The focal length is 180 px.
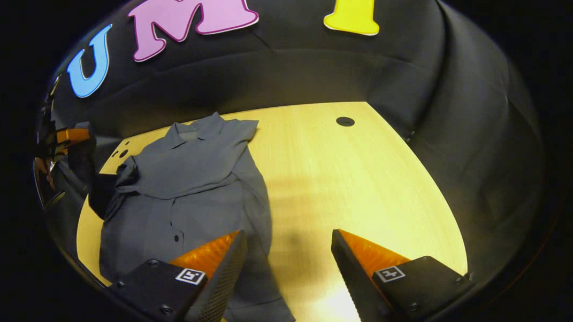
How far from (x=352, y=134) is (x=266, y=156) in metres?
0.241

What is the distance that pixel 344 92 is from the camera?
0.532 metres

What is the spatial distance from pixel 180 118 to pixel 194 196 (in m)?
0.392

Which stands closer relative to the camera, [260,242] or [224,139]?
[260,242]

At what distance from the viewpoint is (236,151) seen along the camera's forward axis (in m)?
0.382

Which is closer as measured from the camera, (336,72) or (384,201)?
(384,201)

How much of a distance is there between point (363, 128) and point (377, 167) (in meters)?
0.168

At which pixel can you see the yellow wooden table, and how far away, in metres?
(348, 178), 0.331 metres

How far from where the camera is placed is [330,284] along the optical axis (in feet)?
0.592

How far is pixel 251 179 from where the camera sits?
1.037ft

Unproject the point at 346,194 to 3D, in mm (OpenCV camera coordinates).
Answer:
(114, 71, 304)

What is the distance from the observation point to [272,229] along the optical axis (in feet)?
0.859

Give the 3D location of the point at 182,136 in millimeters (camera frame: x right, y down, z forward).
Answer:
(-336, -90, 474)

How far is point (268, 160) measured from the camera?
38.6 cm

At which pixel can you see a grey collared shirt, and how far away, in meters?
(187, 189), 0.317 meters

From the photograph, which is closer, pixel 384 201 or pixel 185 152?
pixel 384 201

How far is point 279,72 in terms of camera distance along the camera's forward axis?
437 mm

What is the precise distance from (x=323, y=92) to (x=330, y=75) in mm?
76

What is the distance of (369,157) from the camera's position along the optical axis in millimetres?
370
